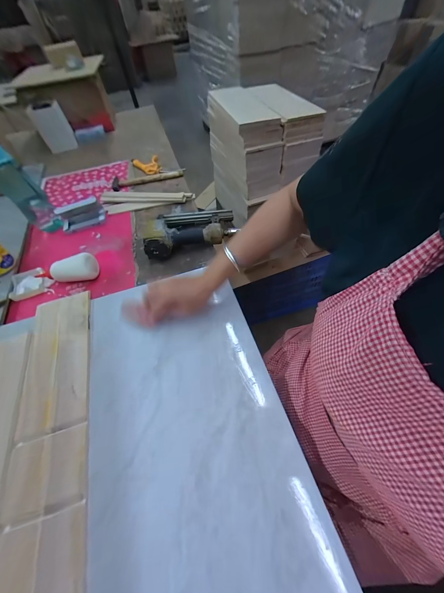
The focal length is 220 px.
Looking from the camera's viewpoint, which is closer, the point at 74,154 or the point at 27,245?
the point at 27,245

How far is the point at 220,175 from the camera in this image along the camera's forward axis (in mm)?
760

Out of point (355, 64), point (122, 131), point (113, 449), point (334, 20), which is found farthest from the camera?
point (355, 64)

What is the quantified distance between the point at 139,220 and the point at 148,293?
0.355 metres

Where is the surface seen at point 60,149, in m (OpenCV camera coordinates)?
(-0.727, -0.664, 0.989)

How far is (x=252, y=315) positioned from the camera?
1125 millimetres

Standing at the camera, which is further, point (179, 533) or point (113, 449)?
point (113, 449)

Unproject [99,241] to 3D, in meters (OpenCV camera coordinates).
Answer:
(-0.355, -0.160, 0.635)

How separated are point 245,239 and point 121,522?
1.445 feet

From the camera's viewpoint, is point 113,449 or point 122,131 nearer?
point 113,449

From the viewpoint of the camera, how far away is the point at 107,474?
32.1 cm

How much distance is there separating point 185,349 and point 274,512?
262 millimetres

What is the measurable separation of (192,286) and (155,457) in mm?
278

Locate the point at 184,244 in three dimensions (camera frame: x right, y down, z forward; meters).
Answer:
(-0.096, -0.135, 0.565)

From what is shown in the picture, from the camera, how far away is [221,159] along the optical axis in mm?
701

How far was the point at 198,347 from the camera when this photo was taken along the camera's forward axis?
411 millimetres

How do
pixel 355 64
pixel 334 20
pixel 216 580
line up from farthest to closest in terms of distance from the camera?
1. pixel 355 64
2. pixel 334 20
3. pixel 216 580

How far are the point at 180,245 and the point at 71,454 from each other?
455mm

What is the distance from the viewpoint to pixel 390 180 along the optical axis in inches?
7.03

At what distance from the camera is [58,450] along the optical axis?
0.339 meters

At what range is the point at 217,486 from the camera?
30.9cm

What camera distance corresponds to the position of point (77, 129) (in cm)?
100.5

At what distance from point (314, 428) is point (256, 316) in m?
0.798
